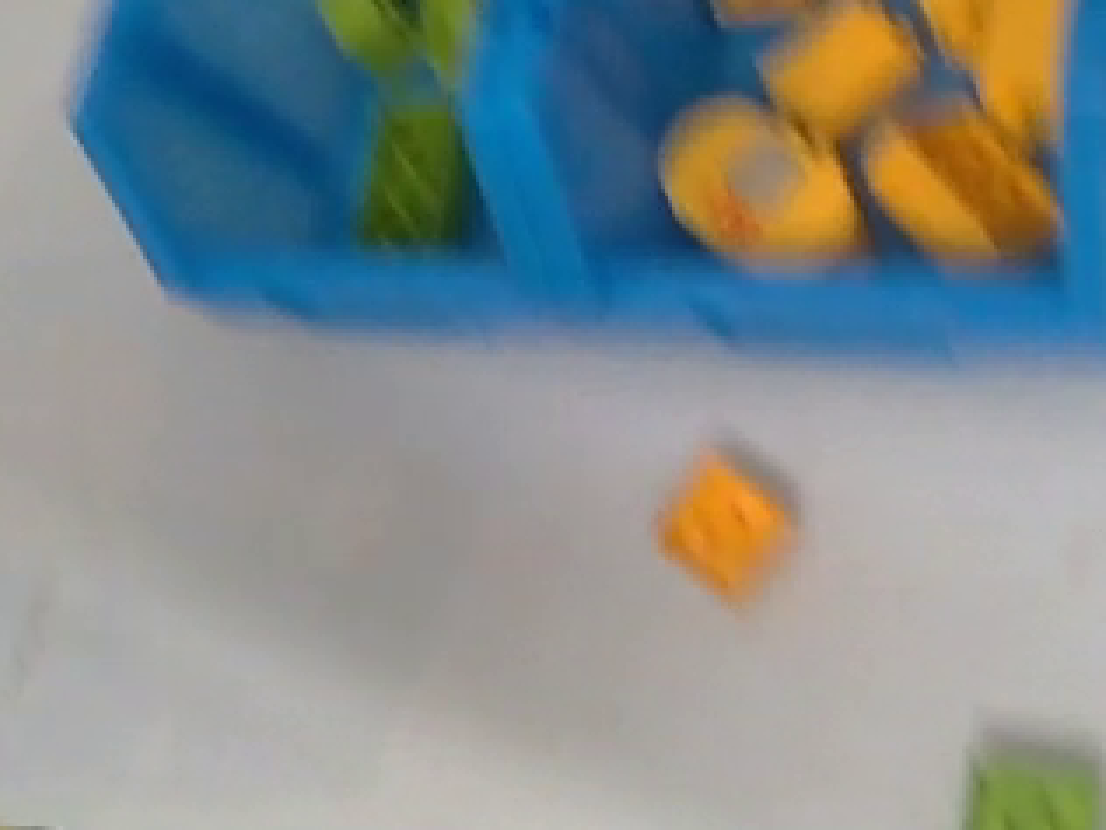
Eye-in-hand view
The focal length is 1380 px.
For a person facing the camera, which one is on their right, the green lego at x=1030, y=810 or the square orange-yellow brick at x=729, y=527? the square orange-yellow brick
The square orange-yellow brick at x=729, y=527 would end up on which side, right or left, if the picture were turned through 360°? right
